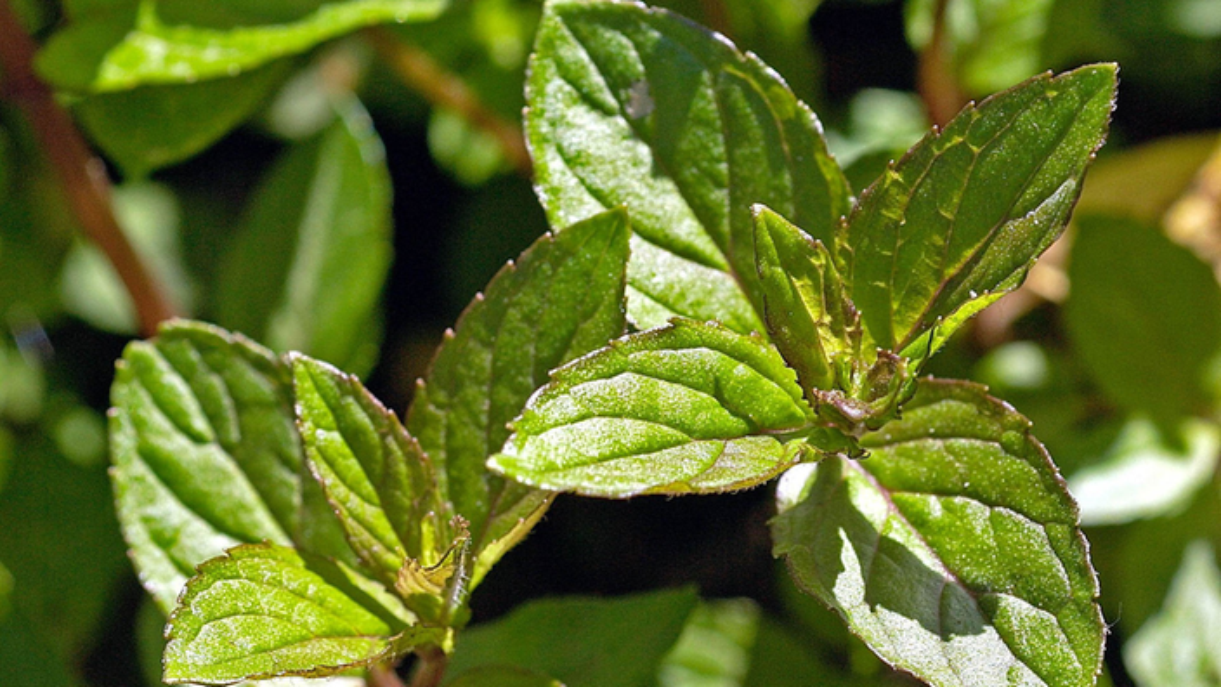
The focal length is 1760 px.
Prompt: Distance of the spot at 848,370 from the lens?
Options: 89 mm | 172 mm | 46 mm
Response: 172 mm

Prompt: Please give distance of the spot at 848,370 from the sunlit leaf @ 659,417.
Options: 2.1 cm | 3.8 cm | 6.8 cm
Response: 2.1 cm

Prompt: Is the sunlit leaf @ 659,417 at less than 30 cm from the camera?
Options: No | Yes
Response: Yes

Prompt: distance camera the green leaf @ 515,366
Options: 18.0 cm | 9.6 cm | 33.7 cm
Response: 18.0 cm

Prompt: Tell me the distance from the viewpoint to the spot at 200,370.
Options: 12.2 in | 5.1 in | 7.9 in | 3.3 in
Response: 7.9 in

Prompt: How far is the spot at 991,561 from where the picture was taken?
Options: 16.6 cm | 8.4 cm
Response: 16.6 cm

